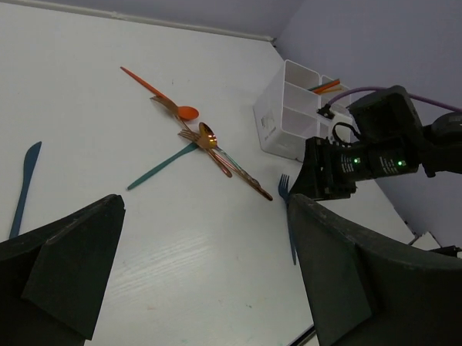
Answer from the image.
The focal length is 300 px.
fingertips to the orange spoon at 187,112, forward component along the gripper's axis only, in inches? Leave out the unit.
14.1

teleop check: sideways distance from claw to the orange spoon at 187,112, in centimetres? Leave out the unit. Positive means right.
-5.1

